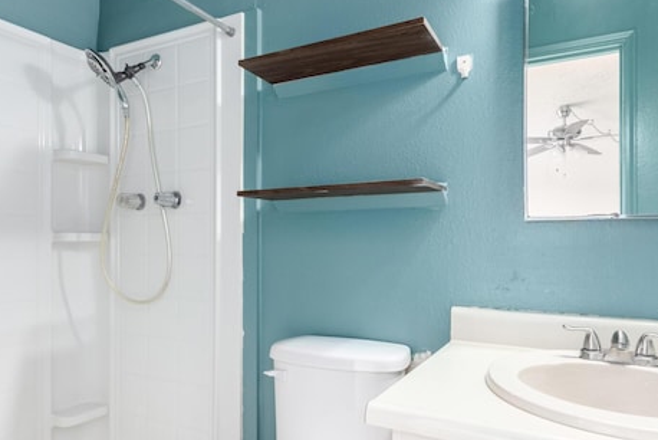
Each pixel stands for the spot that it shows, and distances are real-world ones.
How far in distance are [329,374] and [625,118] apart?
1.03 m

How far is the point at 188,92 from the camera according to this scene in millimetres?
1772

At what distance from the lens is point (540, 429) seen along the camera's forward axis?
0.69 meters

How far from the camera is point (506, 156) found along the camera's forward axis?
119cm

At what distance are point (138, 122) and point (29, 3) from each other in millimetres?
609

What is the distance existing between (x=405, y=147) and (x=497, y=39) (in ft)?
1.28

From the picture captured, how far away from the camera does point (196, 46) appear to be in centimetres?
175

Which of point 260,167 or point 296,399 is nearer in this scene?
point 296,399

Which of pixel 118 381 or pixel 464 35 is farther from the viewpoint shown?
pixel 118 381

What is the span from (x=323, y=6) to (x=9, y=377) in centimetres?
176

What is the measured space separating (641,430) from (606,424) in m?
0.04

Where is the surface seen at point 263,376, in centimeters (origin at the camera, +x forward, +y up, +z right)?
(159, -55, -23)

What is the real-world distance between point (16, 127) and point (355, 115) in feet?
4.34

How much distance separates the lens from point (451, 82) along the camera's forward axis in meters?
1.27

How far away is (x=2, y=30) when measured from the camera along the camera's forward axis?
1721 millimetres

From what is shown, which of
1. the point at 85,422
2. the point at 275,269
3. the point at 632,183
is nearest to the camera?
the point at 632,183

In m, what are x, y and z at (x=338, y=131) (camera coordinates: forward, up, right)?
(1.46, 0.29, 0.03)

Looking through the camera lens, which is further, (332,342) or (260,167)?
(260,167)

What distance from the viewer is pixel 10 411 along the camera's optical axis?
1730 mm

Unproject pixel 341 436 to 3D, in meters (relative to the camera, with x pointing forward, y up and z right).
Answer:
(1.26, -0.61, 0.04)

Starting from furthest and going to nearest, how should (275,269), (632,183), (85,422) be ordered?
(85,422) → (275,269) → (632,183)

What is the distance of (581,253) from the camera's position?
3.61 ft

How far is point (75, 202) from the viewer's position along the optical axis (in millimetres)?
1992
